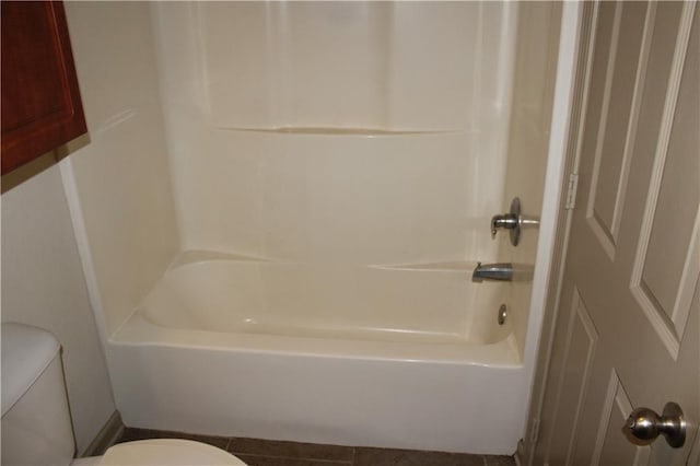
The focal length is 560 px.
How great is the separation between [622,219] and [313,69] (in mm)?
1439

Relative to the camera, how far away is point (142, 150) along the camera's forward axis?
203 centimetres

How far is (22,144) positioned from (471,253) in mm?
1728

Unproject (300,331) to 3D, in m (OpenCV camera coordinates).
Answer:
(-0.21, 0.42, 2.38)

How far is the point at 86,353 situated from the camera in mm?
1768

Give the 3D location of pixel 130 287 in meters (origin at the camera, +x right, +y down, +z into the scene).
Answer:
(-0.76, 0.19, 1.94)

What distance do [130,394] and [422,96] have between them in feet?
4.93

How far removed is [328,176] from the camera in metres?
2.25

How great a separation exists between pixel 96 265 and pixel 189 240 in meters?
0.72

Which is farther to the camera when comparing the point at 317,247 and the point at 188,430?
the point at 317,247

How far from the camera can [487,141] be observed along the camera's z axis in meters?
2.16

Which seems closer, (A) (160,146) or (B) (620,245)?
(B) (620,245)

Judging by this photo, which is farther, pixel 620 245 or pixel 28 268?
pixel 28 268

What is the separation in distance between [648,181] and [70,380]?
1616mm

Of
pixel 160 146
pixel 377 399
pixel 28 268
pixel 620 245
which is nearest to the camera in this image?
pixel 620 245

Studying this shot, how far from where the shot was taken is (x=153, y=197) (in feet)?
7.01

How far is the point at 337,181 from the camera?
7.40ft

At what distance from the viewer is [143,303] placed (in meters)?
2.00

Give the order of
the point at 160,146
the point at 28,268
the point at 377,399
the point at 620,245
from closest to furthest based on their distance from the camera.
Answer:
1. the point at 620,245
2. the point at 28,268
3. the point at 377,399
4. the point at 160,146

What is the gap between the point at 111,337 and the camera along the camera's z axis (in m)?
1.83

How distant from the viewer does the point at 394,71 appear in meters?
2.12

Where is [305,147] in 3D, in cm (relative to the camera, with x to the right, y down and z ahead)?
(-18, -34, 222)

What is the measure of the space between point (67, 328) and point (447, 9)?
166 cm
